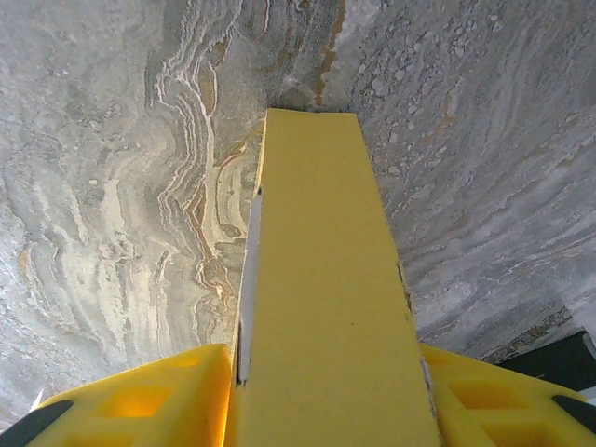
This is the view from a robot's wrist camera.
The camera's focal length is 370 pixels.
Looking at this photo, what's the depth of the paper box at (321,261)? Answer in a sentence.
The paper box at (321,261) has a depth from the camera of 75 mm.
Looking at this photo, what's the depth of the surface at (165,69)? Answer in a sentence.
The surface at (165,69) has a depth from the camera of 108 mm.
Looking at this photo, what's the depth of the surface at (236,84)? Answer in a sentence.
The surface at (236,84) has a depth from the camera of 115 mm.
